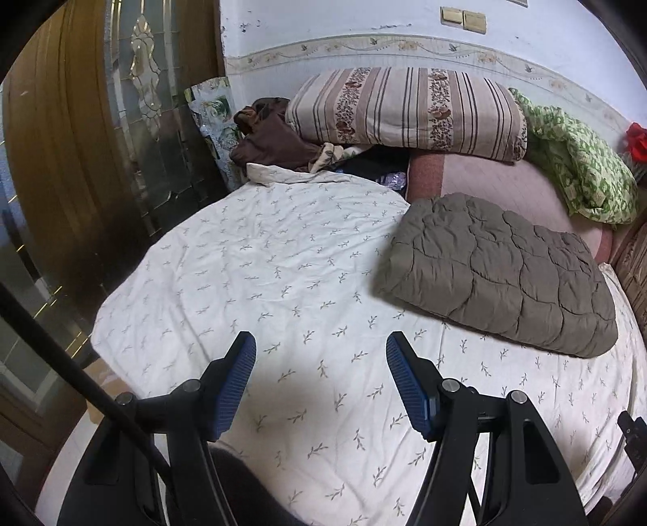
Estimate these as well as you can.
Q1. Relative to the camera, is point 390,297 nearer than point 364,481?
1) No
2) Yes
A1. 1)

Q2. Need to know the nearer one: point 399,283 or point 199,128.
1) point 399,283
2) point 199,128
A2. 1)

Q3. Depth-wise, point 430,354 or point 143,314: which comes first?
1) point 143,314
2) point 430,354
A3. 2)

